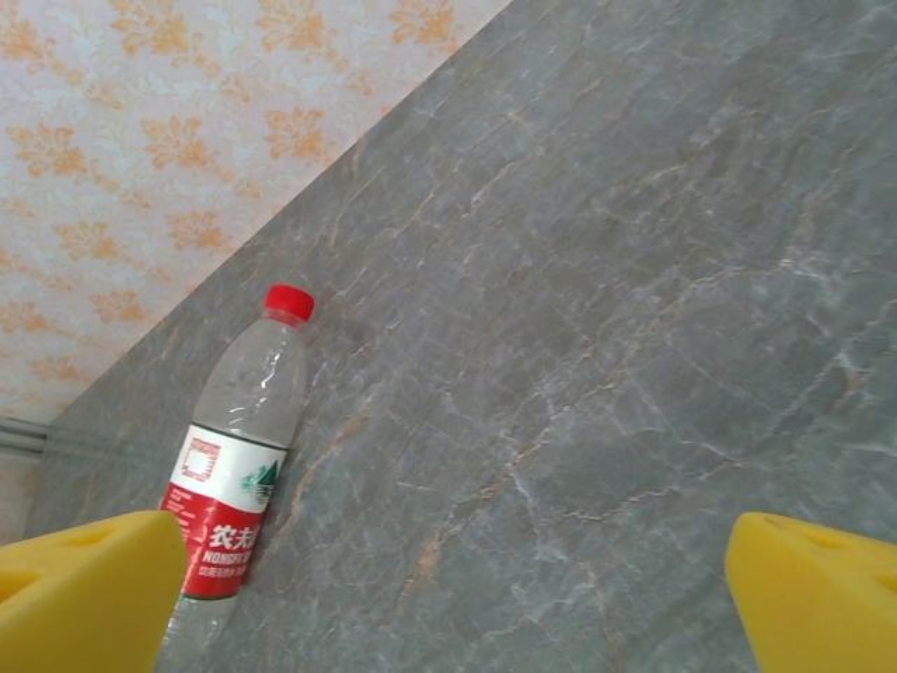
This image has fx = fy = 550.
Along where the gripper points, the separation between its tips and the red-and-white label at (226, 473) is 17.9cm.
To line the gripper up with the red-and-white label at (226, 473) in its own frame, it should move 13.2cm left and 13.9cm down.
